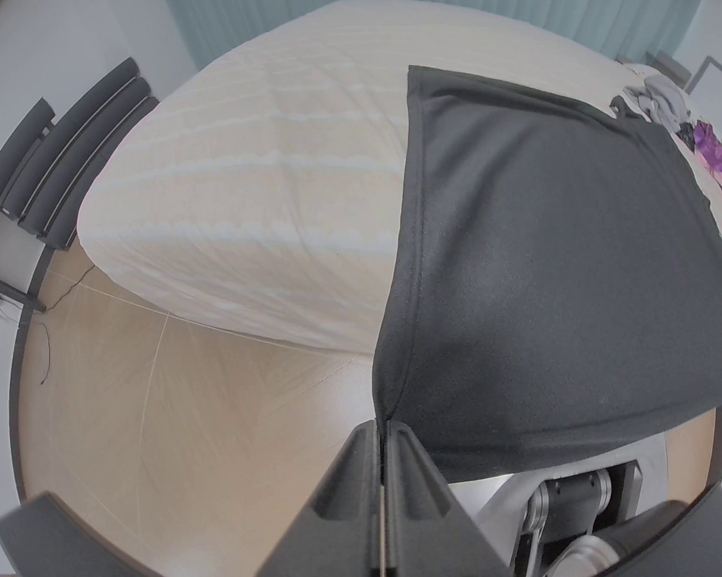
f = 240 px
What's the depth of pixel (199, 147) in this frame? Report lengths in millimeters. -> 235 millimeters
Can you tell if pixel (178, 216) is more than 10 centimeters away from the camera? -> Yes
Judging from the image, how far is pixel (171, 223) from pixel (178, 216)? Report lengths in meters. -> 0.012 meters
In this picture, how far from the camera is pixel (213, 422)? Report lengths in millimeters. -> 519 millimeters
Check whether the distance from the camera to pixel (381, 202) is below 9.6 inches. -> Yes
